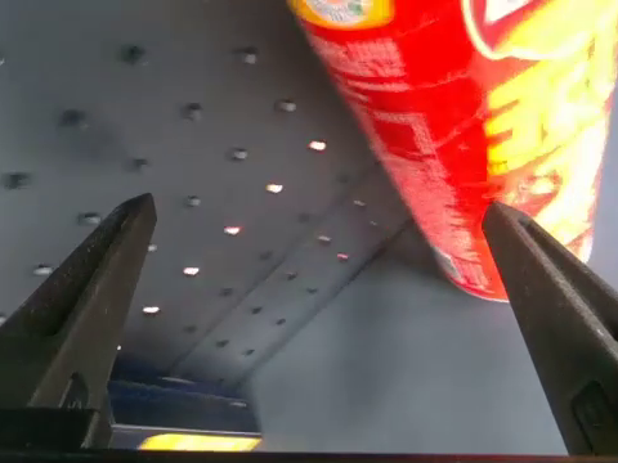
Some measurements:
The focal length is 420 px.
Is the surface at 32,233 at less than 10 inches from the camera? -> yes
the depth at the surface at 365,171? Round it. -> about 7 inches
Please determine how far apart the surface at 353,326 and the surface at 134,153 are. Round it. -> about 5 inches
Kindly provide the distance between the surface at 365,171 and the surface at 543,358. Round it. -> about 4 inches
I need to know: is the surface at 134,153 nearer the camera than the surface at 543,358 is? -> no
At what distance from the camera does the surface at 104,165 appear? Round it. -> about 5 inches
